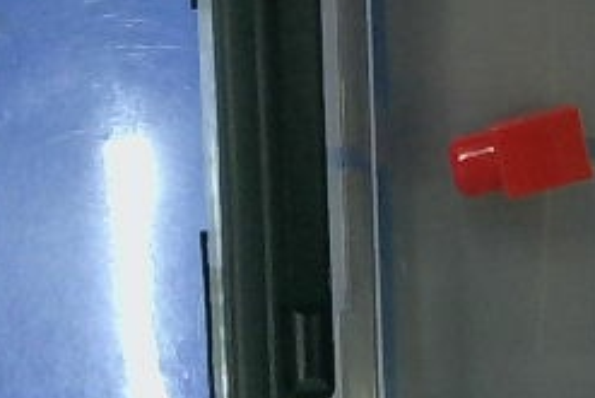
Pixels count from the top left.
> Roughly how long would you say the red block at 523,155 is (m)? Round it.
0.06 metres
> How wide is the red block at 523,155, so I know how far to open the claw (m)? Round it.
0.03 metres
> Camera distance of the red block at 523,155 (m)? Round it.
0.47 metres
